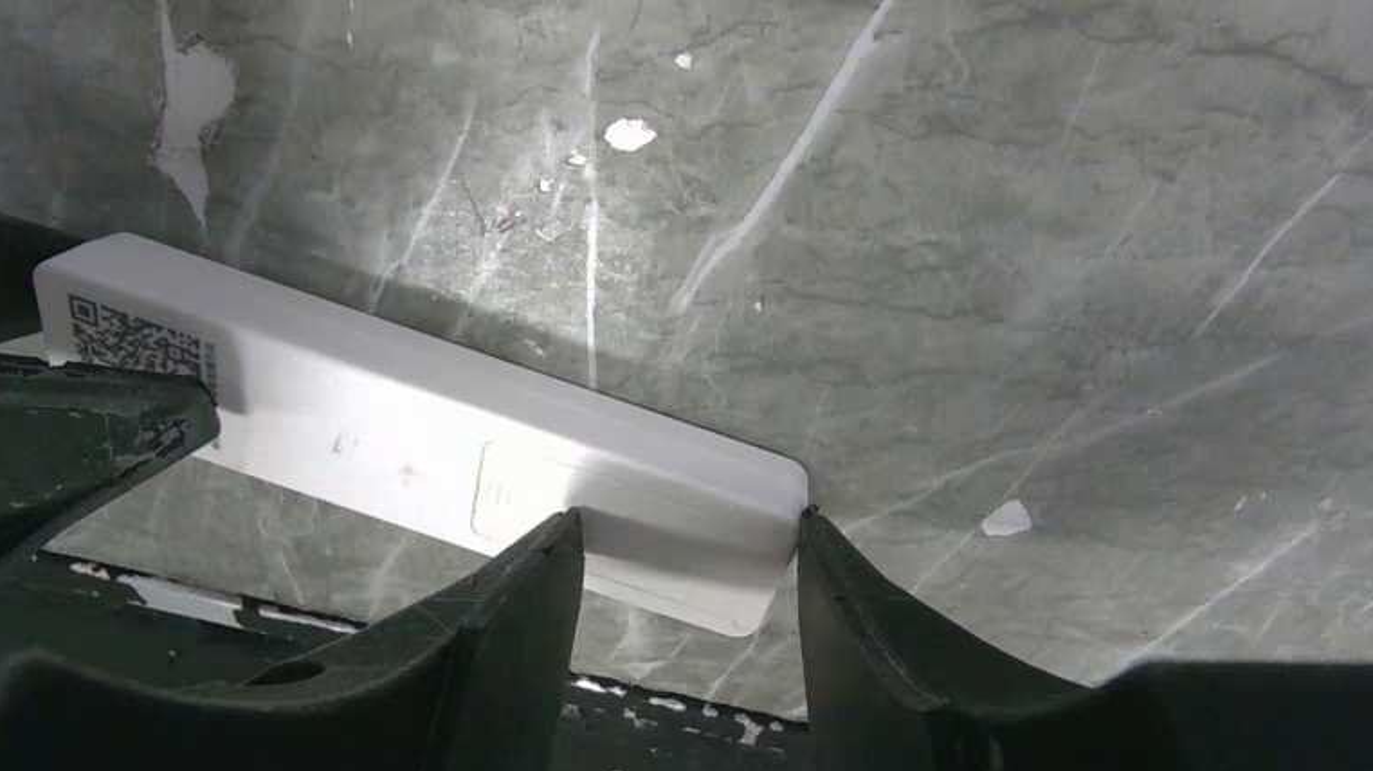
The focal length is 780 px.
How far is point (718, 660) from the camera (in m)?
0.193
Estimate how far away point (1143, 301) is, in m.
0.137
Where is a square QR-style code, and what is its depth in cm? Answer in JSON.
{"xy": [119, 341], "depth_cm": 14.4}
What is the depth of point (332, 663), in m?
0.076
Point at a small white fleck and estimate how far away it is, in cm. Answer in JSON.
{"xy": [629, 134], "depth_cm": 13.4}
